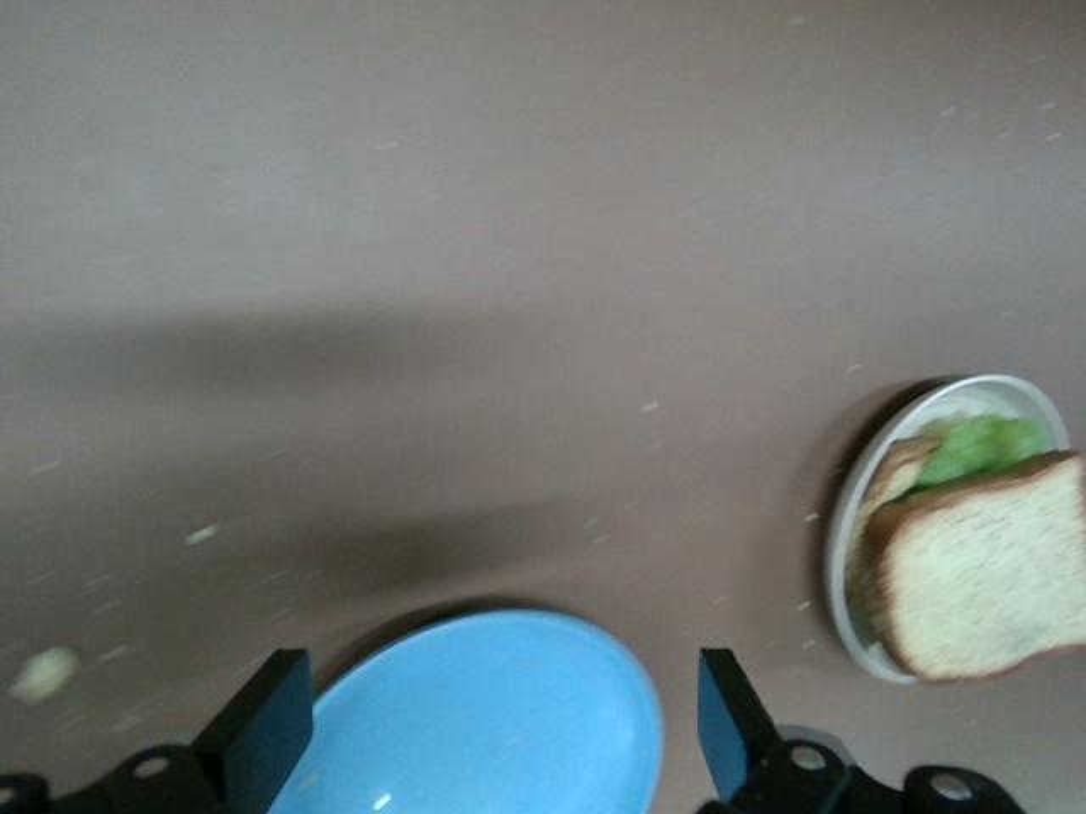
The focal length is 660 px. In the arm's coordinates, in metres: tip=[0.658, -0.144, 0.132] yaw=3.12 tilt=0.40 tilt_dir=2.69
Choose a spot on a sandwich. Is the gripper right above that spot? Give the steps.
Sandwich: at (985, 568)
Where the gripper would land: (410, 482)
Error right in the image ≈ 0.301 m
Error up in the image ≈ -0.077 m
Image right, in the arm's axes = (cos(yaw), sin(yaw)) = (cos(3.12), sin(3.12)) = (-1.000, 0.022)
Image up, in the arm's axes = (-sin(yaw), cos(yaw)) = (-0.022, -1.000)
Move = error right × image right + error up × image up = 0.301 × (-1.000, 0.022) + (-0.077) × (-0.022, -1.000) = (-0.299, 0.084) m
Goal = tip + move = (0.658, -0.144) + (-0.299, 0.084) = (0.359, -0.060) m
Length of the move = √((-0.299)² + 0.084²) = 0.311 m
Lined up (within 0.02 m)? 0.311 ≥ 0.02, so no
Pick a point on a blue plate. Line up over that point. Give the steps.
Blue plate: at (492, 721)
Where the gripper would land: (410, 482)
Error right in the image ≈ 0.030 m
Error up in the image ≈ -0.128 m
Image right, in the arm's axes = (cos(yaw), sin(yaw)) = (cos(3.12), sin(3.12)) = (-1.000, 0.022)
Image up, in the arm's axes = (-sin(yaw), cos(yaw)) = (-0.022, -1.000)
Move = error right × image right + error up × image up = 0.030 × (-1.000, 0.022) + (-0.128) × (-0.022, -1.000) = (-0.027, 0.129) m
Goal = tip + move = (0.658, -0.144) + (-0.027, 0.129) = (0.631, -0.015) m
Length of the move = √((-0.027)² + 0.129²) = 0.132 m
Lined up before the move (within 0.02 m)? 0.132 ≥ 0.02, so no
